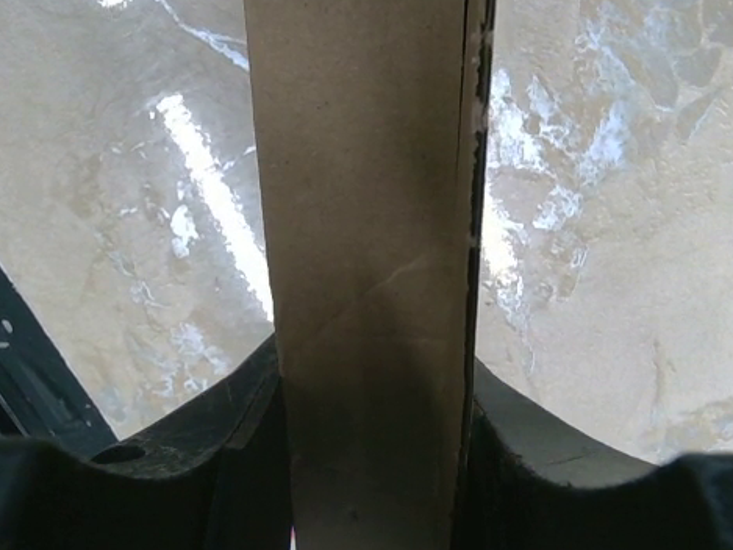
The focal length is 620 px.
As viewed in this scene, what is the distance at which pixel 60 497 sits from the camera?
32 millimetres

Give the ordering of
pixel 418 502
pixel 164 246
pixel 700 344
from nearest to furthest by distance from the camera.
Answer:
1. pixel 418 502
2. pixel 164 246
3. pixel 700 344

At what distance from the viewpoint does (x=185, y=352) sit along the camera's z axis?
10.23 inches

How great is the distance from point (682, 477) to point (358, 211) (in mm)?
62

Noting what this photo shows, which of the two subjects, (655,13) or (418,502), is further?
(655,13)

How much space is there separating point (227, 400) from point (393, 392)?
2.6 centimetres

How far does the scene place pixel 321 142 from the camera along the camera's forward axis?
0.087m

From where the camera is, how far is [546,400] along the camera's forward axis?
11.01 inches

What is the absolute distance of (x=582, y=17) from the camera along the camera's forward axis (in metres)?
0.223

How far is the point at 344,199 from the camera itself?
3.52 inches

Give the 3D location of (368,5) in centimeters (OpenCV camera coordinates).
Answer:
(0.0, -3.5, 7.9)

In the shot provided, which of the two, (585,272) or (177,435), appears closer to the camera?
(177,435)

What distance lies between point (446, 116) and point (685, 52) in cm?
19.5

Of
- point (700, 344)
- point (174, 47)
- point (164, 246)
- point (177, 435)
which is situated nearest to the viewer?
point (177, 435)

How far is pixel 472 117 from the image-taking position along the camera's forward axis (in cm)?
8.2

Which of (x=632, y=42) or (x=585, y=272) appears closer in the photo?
(x=632, y=42)

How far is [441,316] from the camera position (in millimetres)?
94

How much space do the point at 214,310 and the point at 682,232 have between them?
0.198 meters

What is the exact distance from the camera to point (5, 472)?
33 millimetres

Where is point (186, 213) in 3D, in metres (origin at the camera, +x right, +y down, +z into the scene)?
(-0.070, -0.024, 0.239)

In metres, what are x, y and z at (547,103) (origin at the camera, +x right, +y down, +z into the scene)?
(0.069, -0.066, 0.233)

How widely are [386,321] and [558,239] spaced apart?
0.176 m
